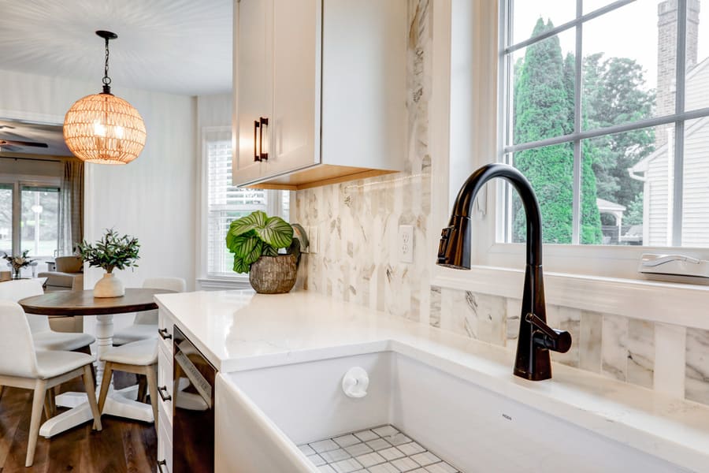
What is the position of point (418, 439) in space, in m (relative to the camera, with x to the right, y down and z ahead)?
(0.15, 0.48, 1.04)

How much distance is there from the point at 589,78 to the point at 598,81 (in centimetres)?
3

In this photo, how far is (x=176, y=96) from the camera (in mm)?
4410

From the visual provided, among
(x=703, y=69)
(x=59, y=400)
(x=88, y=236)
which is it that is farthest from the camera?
(x=88, y=236)

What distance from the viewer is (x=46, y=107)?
3869mm

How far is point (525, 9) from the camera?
121 centimetres

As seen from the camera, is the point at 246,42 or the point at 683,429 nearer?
the point at 683,429

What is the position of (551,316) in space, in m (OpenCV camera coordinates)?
(0.43, 0.17, 0.96)

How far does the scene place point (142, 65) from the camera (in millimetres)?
3570

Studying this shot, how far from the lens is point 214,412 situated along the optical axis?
102 centimetres

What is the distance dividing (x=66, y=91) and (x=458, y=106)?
158 inches

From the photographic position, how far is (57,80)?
12.8ft

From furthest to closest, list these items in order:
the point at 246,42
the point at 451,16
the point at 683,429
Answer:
the point at 246,42 > the point at 451,16 > the point at 683,429

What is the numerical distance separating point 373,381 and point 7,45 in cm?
370

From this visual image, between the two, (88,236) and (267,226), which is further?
(88,236)

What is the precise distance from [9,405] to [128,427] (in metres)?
0.92

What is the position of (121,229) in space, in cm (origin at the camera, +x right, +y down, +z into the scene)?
(-221, -7, 421)

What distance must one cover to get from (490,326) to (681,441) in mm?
529

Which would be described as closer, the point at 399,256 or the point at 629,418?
the point at 629,418

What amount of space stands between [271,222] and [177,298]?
496 mm

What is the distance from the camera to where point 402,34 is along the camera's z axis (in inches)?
57.5

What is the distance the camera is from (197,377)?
1.18m

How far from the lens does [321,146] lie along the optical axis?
133 cm
